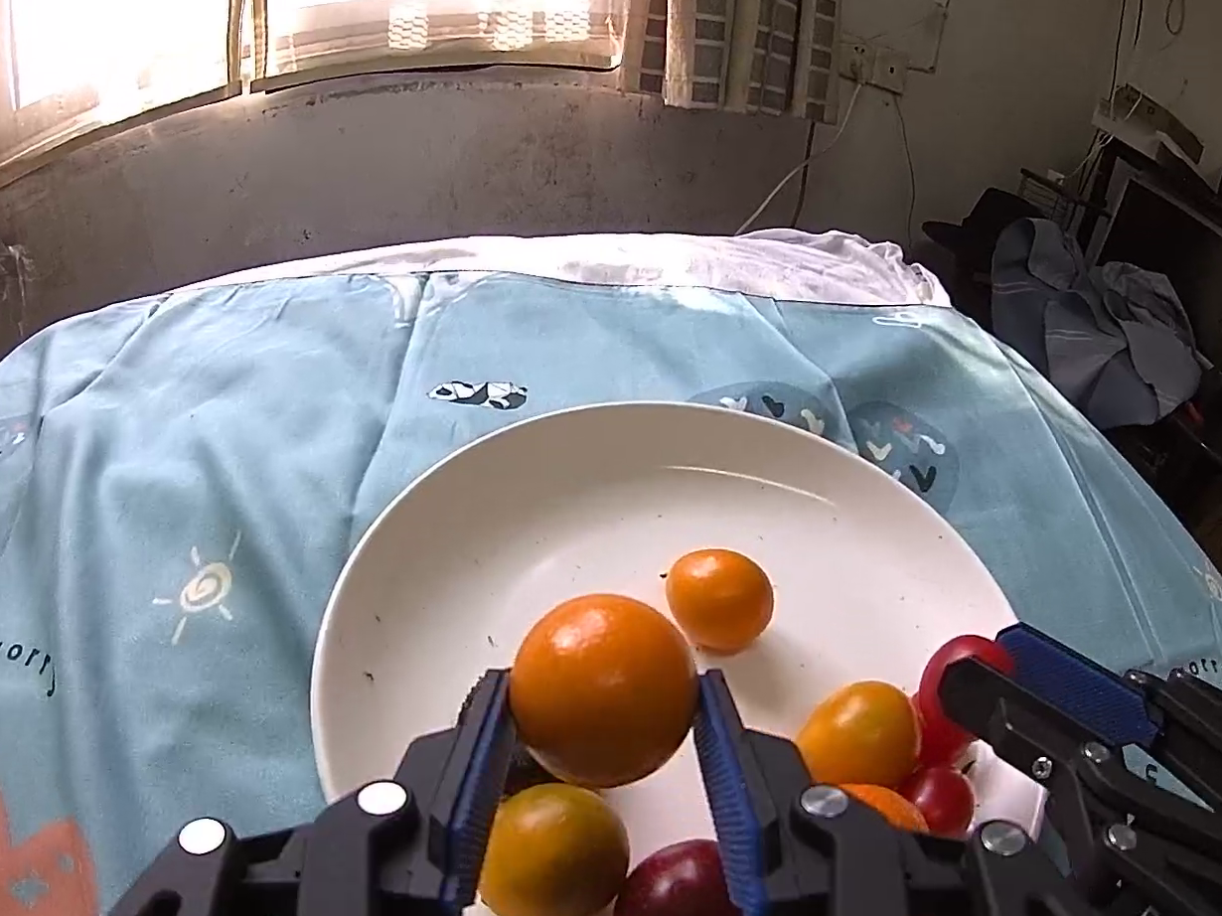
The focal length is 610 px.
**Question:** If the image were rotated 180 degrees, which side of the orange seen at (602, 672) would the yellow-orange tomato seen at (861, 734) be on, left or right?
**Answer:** Left.

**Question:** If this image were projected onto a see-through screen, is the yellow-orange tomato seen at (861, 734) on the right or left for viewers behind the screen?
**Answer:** Left.

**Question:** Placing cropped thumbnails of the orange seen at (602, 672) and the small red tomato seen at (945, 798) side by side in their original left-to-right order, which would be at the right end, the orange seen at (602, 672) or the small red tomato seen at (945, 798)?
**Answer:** The small red tomato.

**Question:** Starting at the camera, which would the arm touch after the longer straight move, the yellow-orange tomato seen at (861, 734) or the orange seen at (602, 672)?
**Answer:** The yellow-orange tomato.

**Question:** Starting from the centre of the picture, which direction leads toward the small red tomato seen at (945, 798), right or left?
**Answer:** Right.

